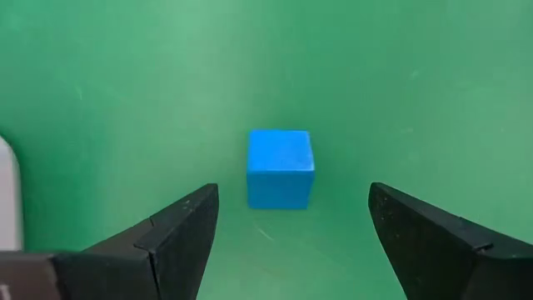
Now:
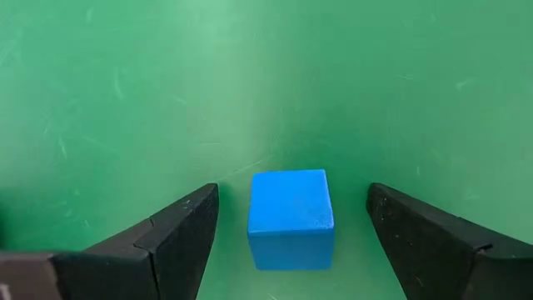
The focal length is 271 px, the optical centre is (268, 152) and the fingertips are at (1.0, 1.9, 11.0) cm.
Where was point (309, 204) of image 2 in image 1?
[295, 154]
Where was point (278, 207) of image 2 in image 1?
[270, 153]
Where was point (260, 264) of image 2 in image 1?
[253, 201]
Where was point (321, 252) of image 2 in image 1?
[302, 192]
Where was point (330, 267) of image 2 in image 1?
[309, 206]
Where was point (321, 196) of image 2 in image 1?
[305, 149]
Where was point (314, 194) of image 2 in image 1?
[299, 147]
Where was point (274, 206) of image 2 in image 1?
[267, 151]
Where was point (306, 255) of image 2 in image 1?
[289, 192]
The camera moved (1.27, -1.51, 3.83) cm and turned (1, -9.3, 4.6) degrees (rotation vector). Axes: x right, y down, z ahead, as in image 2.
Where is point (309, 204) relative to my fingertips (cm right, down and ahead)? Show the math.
Same point in image 1: (295, 154)
Lens distortion: small
Corrected for the turn = (295, 154) rotated by (-1, 9.3, -4.6) degrees = (341, 155)
Shift in y = 155 - 204 = -49 px
Pixels from centre = 155 - 152 = 3 px
Depth = (focal length * move down - pixels from centre * move ahead) / shift = (271 * (-1.51) - 3 * 3.83) / (-49) = (-409.21 - 11.49) / (-49) = -420.7 / (-49) = 8.6 cm
Right of the camera = (x - centre x) * depth / focal length = (309 - 268) * 8.6 / 271 = 1.3 cm
Down from the camera = (y - centre y) * depth / focal length = (204 - 152) * 8.6 / 271 = 1.7 cm
From the fingertips = (right, down, depth) - fingertips = (1.3, 1.7, 8.6) - (1.0, 1.9, 11.0) = (0.3, -0.2, -2.4) cm
Is that point where the fingertips would close? maybe
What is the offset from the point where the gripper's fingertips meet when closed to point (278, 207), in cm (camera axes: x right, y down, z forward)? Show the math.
Same point in image 1: (270, 153)
Lens distortion: small
Corrected for the turn = (270, 153) rotated by (-1, 9.3, -4.6) degrees = (315, 156)
Shift in y = 156 - 207 = -51 px
Pixels from centre = 156 - 152 = 4 px
Depth = (focal length * move down - pixels from centre * move ahead) / shift = (271 * (-1.51) - 4 * 3.83) / (-51) = (-409.21 - 15.32) / (-51) = -424.53 / (-51) = 8.3 cm
Right of the camera = (x - centre x) * depth / focal length = (278 - 268) * 8.3 / 271 = 0.3 cm
Down from the camera = (y - centre y) * depth / focal length = (207 - 152) * 8.3 / 271 = 1.7 cm
From the fingertips = (right, down, depth) - fingertips = (0.3, 1.7, 8.3) - (1.0, 1.9, 11.0) = (-0.7, -0.2, -2.7) cm
Is that point where the fingertips would close? maybe
